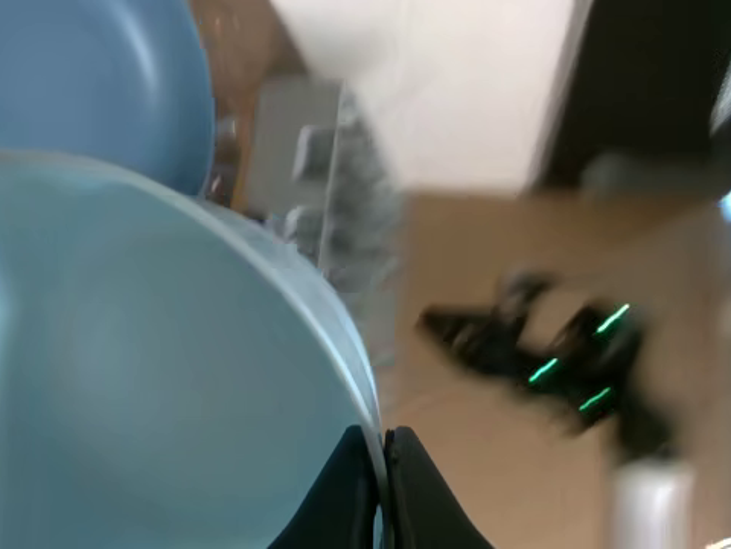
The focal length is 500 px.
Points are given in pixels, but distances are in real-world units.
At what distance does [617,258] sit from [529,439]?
1.444ft

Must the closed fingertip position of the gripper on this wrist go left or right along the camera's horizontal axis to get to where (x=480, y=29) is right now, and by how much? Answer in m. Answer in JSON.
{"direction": "right", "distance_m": 0.146}

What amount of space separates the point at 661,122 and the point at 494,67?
373 mm

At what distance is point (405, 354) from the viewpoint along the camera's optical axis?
3.690 ft

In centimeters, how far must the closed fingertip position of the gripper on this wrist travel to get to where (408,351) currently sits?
104.3

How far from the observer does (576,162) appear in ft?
3.326

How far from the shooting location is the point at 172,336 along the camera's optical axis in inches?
4.98

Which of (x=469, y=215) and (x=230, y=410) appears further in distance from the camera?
(x=469, y=215)

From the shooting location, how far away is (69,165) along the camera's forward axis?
90mm

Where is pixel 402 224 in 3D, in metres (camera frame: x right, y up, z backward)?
(0.088, 0.116, -1.159)

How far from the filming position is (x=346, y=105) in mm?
597

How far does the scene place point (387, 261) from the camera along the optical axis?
1054mm

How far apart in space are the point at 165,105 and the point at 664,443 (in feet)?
1.795

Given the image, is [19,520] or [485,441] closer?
[19,520]

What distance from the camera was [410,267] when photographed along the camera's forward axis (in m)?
1.166

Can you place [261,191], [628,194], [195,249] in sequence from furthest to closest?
[628,194], [261,191], [195,249]

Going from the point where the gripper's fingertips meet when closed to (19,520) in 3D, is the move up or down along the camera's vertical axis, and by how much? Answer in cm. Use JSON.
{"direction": "down", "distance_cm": 2.5}

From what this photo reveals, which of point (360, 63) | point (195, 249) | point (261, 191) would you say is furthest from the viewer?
point (360, 63)

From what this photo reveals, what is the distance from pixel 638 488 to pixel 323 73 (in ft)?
2.208

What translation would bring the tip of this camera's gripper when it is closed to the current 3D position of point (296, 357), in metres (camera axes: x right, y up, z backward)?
(-0.017, 0.014, -0.025)

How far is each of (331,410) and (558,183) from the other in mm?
1120

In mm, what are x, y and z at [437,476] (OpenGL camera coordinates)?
(10, -29, -70)

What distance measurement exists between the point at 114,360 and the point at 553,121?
86.3 centimetres

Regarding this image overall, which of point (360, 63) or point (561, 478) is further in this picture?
point (561, 478)

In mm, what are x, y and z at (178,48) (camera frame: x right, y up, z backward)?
(-141, 171, -375)

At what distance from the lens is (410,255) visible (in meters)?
1.173

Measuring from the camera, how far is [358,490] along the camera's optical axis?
68 millimetres
